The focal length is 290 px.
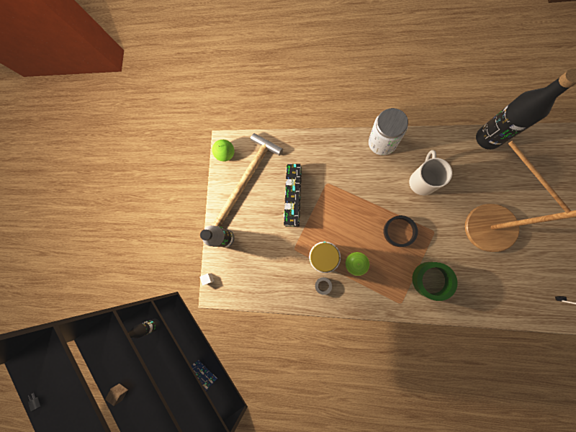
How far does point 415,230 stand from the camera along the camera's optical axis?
32.60 inches

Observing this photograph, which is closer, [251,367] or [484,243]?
[484,243]

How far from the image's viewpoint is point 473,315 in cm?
80.0

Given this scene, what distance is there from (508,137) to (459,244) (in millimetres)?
312

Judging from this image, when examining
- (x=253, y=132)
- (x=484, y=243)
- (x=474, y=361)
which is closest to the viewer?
(x=484, y=243)

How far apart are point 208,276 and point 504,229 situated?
0.869 meters

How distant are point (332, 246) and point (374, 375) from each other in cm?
121.7

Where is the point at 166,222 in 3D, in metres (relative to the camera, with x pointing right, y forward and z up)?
(-0.792, 1.878, -0.040)

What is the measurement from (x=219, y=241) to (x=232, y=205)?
5.95 inches

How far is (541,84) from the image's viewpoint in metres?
1.667

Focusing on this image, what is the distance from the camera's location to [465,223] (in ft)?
2.722

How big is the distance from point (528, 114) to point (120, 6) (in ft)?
8.880

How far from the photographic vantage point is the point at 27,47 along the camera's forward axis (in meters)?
1.866

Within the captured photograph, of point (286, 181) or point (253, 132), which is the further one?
point (253, 132)

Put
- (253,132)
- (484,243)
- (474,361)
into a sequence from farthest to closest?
(474,361)
(253,132)
(484,243)

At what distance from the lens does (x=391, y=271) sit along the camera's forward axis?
845 mm

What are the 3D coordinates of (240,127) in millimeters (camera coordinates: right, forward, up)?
(-315, 1896, 586)

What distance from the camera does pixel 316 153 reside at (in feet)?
3.033

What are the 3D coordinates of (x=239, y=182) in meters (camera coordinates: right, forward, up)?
(-0.156, 0.923, 0.107)

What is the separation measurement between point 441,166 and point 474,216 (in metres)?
0.176

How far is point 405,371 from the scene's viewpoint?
156.7 cm

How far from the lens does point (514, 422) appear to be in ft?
4.809
